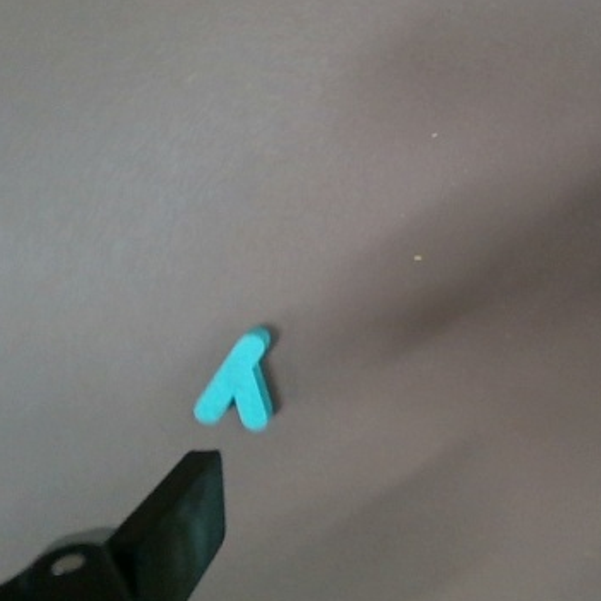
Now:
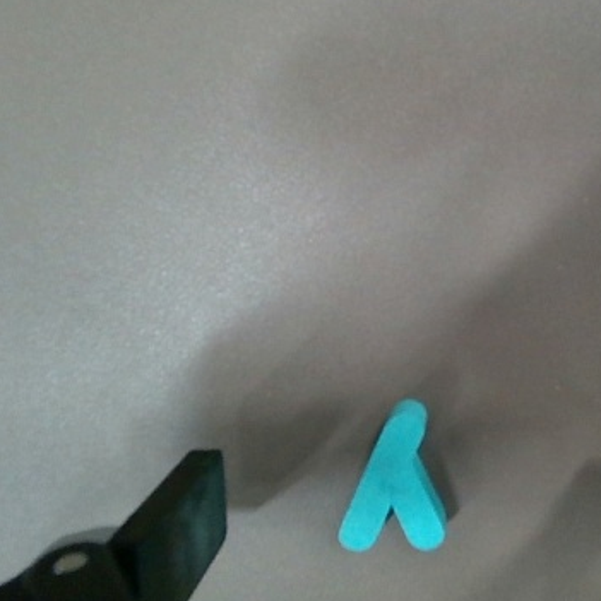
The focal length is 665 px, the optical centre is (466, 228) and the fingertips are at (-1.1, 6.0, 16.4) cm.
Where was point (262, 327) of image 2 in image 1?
[164, 261]
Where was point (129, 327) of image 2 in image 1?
[68, 243]
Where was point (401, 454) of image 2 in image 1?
[246, 363]
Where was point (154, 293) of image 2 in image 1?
[90, 223]
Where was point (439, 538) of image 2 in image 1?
[264, 424]
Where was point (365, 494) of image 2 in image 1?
[216, 385]
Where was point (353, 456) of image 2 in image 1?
[214, 359]
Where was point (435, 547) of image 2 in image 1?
[261, 429]
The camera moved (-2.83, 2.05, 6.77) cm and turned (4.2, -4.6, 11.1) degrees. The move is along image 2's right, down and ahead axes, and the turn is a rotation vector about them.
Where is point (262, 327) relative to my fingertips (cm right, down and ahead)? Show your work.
Match in image 1: (164, 261)
Lens distortion: small
Without the rotation = (164, 261) rotated by (-4.2, 4.6, -11.1) degrees = (240, 359)
Parallax in y = 359 − 327 = 32 px
Pixels from centre = 359 − 228 = 131 px
Depth = (focal length × move down − pixels from centre × move ahead) ÷ parallax = (665 × 2.05 − 131 × 6.77) ÷ 32 = (1363.25 − 886.87) ÷ 32 = 476.38 ÷ 32 = 14.9 cm
Right of the camera = (x − centre x) × depth ÷ focal length = (262 − 466) × 14.9 ÷ 665 = -4.6 cm
Down from the camera = (y − centre y) × depth ÷ focal length = (327 − 228) × 14.9 ÷ 665 = 2.2 cm
Offset = (right, down, depth) − fingertips = (-4.6, 2.2, 14.9) − (-1.1, 6.0, 16.4) = (-3.5, -3.8, -1.5) cm
Between the fingers? no
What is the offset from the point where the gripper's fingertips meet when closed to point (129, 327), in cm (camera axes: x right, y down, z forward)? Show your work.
Match in image 1: (68, 243)
Lens distortion: small
Without the rotation = (68, 243) rotated by (-4.2, 4.6, -11.1) degrees = (149, 359)
Parallax in y = 359 − 327 = 32 px
Pixels from centre = 359 − 228 = 131 px
Depth = (focal length × move down − pixels from centre × move ahead) ÷ parallax = (665 × 2.05 − 131 × 6.77) ÷ 32 = (1363.25 − 886.87) ÷ 32 = 476.38 ÷ 32 = 14.9 cm
Right of the camera = (x − centre x) × depth ÷ focal length = (129 − 466) × 14.9 ÷ 665 = -7.6 cm
Down from the camera = (y − centre y) × depth ÷ focal length = (327 − 228) × 14.9 ÷ 665 = 2.2 cm
Offset = (right, down, depth) − fingertips = (-7.6, 2.2, 14.9) − (-1.1, 6.0, 16.4) = (-6.5, -3.8, -1.5) cm
Between the fingers? no
